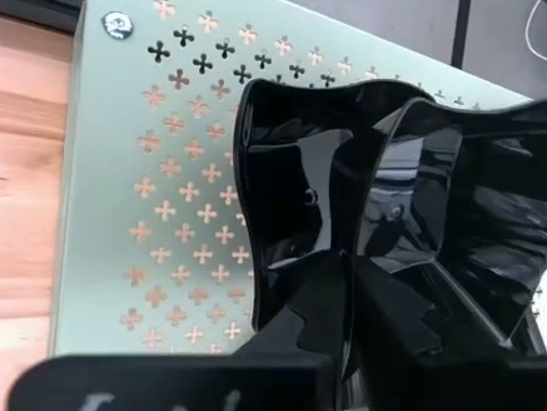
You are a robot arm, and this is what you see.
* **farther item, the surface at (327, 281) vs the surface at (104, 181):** the surface at (104, 181)
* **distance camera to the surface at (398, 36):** 151 cm
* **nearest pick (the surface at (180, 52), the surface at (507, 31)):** the surface at (180, 52)
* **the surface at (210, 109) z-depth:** 16 cm
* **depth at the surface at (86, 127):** 14 cm
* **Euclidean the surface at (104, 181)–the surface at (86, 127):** 2 cm
